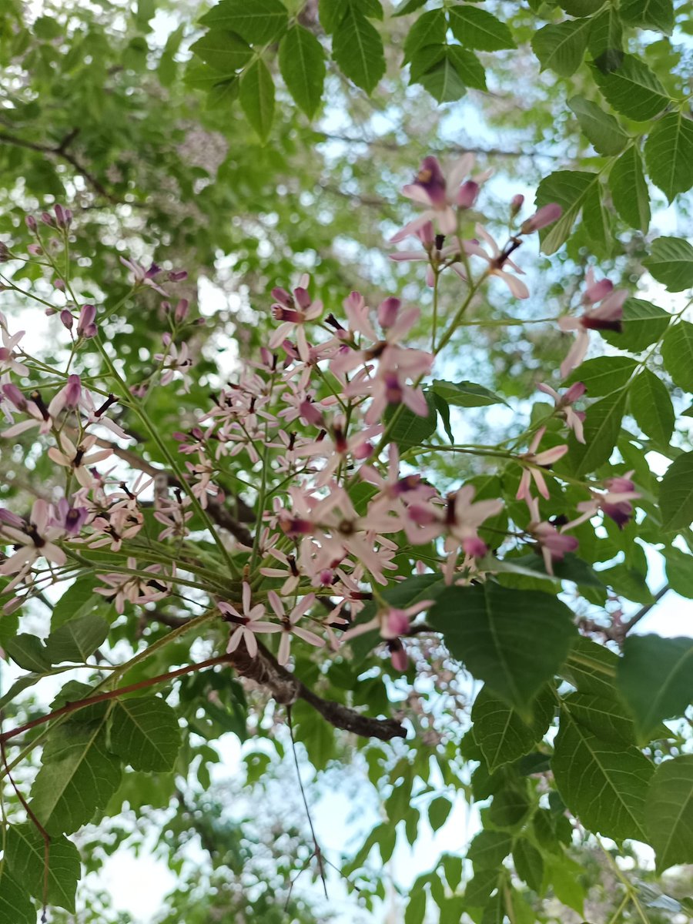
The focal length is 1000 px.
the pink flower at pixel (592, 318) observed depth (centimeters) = 18.5
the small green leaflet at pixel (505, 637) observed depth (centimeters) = 15.8
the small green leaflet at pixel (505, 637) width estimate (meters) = 0.022
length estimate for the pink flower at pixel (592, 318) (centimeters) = 1.9
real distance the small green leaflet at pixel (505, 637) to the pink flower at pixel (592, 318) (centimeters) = 6.4
